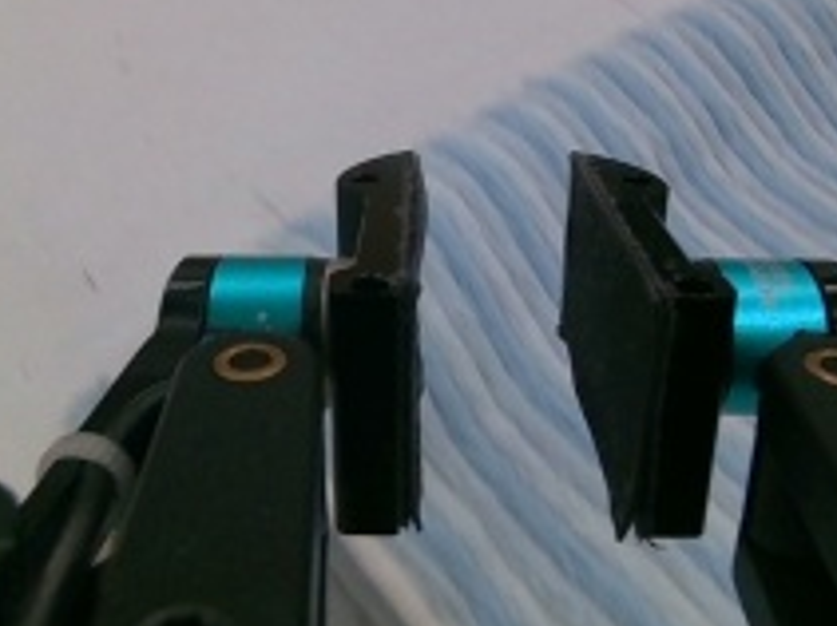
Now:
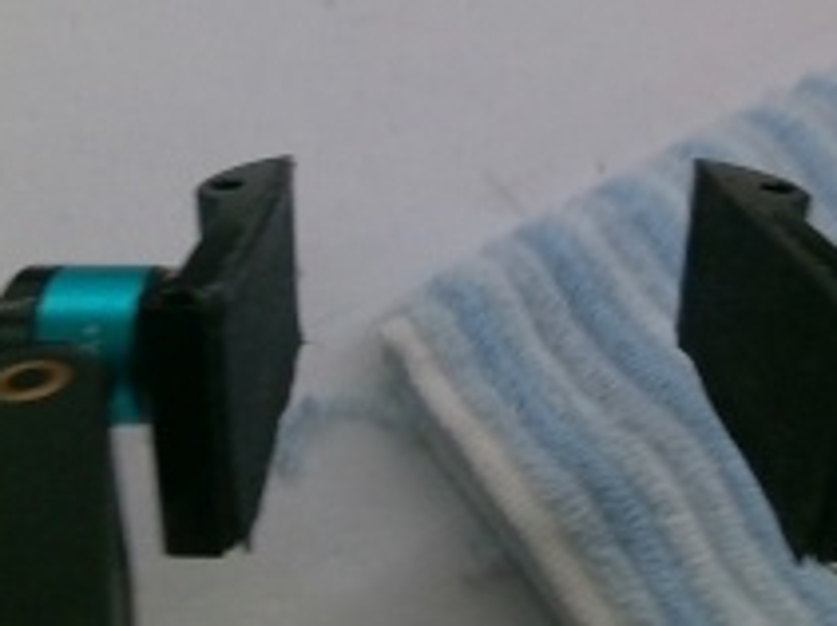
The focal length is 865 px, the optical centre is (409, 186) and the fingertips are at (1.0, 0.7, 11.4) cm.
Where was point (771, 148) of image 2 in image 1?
[514, 140]
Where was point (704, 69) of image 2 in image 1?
[439, 86]
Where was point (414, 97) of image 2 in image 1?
[198, 137]
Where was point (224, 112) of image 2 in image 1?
[36, 168]
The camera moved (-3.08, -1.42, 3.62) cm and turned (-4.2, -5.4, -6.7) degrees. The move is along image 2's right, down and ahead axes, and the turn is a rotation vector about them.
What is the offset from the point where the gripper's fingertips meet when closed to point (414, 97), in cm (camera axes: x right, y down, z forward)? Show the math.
Match in image 1: (198, 137)
Lens distortion: small
Without the rotation = (198, 137) rotated by (4.2, 5.4, 6.7) degrees = (292, 55)
Parallax in x = 292 - 414 = -122 px
Pixels from centre = 292 - 409 = -117 px
Depth = (focal length * move right - pixels from centre * move ahead) / parallax = (865 * (-3.08) - (-117) * 3.62) / (-122) = (-2664.2 - (-423.54)) / (-122) = -2240.66 / (-122) = 18.4 cm
Right of the camera = (x - centre x) * depth / focal length = (414 - 409) * 18.4 / 865 = 0.1 cm
Down from the camera = (y - centre y) * depth / focal length = (97 - 186) * 18.4 / 865 = -1.9 cm
From the fingertips = (right, down, depth) - fingertips = (0.1, -1.9, 18.4) - (1.0, 0.7, 11.4) = (-0.9, -2.6, 7.0) cm
Is that point where the fingertips would close? no
